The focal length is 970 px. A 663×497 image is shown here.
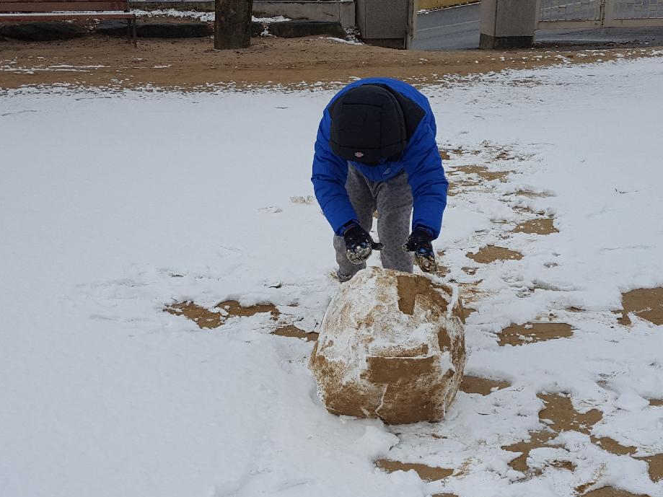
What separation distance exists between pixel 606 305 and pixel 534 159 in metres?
2.84

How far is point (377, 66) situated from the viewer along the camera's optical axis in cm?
1161

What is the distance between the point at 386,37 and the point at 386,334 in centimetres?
1229

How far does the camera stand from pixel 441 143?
766cm

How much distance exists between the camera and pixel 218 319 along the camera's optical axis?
4383 millimetres

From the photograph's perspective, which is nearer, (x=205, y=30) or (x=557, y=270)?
(x=557, y=270)

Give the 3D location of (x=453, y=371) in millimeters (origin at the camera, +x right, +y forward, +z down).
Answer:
(439, 3463, 441)

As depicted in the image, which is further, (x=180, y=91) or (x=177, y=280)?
(x=180, y=91)

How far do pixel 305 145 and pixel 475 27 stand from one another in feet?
34.3

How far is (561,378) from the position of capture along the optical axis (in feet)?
12.4

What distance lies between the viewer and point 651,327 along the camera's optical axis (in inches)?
167

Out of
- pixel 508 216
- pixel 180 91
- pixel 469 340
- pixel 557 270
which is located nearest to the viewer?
pixel 469 340

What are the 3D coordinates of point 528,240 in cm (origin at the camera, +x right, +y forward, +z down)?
(110, 541, -4)

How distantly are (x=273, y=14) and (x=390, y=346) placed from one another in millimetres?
12347

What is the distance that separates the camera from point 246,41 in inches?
502

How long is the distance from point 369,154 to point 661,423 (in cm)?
145

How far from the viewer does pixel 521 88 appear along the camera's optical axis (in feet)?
33.7

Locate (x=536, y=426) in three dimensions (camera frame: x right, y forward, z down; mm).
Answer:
(732, 3429, 636)

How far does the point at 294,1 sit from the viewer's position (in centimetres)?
1523

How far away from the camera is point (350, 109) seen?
3.63 metres

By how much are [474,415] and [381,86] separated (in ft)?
4.19

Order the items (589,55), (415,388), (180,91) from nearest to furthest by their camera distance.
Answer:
(415,388) < (180,91) < (589,55)

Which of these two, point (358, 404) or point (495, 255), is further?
point (495, 255)
